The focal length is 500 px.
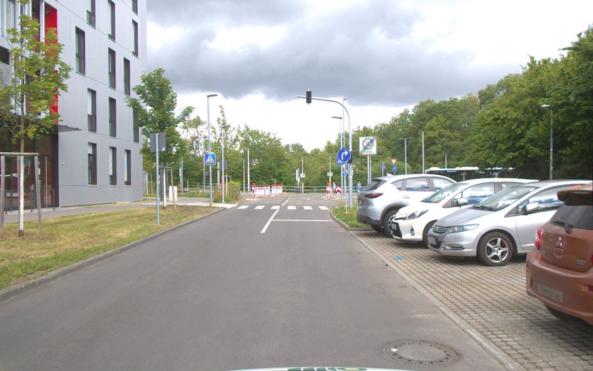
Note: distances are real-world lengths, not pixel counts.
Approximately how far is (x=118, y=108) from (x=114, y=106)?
30 cm

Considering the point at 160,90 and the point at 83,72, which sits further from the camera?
the point at 83,72

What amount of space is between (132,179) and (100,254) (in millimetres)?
24206

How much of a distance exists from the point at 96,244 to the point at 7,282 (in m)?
4.45

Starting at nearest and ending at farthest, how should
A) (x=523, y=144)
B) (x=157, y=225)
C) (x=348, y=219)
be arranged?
(x=157, y=225), (x=348, y=219), (x=523, y=144)

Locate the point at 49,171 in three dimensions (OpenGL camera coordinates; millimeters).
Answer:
(-11929, 487, -23646)

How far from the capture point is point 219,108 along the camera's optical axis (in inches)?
1554

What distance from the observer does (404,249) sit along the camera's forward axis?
1125 cm

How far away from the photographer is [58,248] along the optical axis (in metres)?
10.6

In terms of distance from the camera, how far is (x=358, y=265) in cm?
937

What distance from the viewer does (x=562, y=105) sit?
1652 cm

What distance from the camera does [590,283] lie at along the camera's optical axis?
423 centimetres

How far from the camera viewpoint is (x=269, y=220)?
20386 mm

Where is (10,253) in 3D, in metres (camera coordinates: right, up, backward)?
(-5.48, -1.27, -9.39)

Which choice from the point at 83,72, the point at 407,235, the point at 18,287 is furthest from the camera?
the point at 83,72

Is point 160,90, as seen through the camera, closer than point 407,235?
No

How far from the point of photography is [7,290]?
6.55m

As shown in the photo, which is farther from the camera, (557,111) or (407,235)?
(557,111)

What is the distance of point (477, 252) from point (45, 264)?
7.51m

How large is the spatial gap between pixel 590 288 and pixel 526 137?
19.7 metres

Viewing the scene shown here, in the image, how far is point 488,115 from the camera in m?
27.0

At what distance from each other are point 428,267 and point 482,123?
1955 cm

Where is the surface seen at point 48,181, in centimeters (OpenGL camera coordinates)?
(-1172, 3, -2312)
